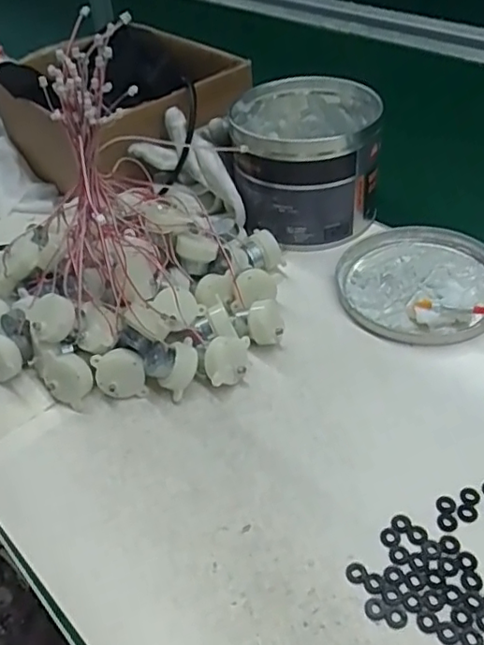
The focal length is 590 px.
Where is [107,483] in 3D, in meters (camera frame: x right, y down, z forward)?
(-0.082, 0.098, 0.365)

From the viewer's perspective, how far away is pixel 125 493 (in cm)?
35.8

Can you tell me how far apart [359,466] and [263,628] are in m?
0.11

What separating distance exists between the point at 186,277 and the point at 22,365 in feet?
0.44

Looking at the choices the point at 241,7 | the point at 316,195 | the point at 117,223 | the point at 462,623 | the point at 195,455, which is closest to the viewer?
the point at 462,623

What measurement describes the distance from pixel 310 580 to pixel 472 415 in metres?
0.15

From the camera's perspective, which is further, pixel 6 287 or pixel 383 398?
pixel 6 287

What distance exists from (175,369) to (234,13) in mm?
953

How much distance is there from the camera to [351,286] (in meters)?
0.47

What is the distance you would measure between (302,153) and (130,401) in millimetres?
230

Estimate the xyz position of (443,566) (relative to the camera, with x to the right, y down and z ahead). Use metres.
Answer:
(0.104, 0.126, 0.303)

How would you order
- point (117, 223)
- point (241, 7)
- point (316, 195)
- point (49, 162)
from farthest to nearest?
1. point (241, 7)
2. point (49, 162)
3. point (316, 195)
4. point (117, 223)

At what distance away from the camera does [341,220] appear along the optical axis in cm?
50.0

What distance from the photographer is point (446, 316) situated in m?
0.42

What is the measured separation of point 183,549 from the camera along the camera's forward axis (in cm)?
32.6

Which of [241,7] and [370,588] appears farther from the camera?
[241,7]

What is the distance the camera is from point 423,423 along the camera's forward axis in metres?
0.38

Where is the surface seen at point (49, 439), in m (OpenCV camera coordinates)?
(-0.126, 0.077, 0.393)

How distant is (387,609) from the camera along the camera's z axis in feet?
0.96

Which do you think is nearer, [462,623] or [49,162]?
[462,623]

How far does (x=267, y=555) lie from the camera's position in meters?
0.32

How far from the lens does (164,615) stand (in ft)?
0.98

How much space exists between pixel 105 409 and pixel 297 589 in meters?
0.17
